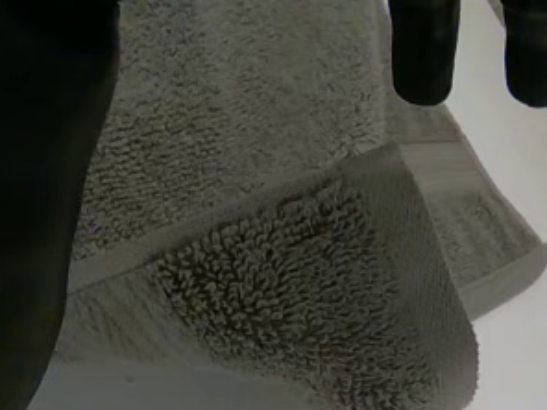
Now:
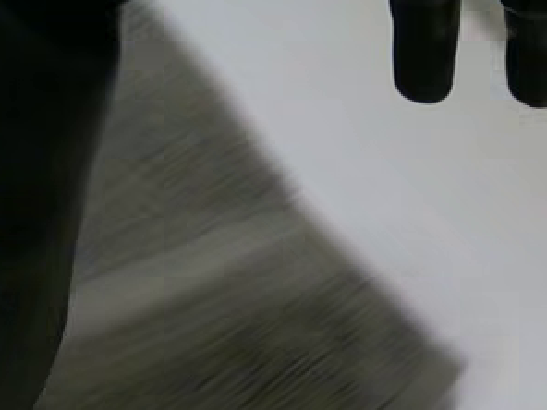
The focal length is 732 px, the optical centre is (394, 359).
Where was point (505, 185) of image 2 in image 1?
out of view
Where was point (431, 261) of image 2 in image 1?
out of view
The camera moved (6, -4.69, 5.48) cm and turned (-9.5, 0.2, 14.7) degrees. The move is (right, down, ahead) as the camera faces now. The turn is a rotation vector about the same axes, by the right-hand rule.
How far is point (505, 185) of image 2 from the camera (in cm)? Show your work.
In image 1: out of view, so can't triangulate
Depth ≈ 49.1 cm
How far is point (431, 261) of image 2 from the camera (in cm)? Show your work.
In image 1: out of view, so can't triangulate
Depth ≈ 37.8 cm
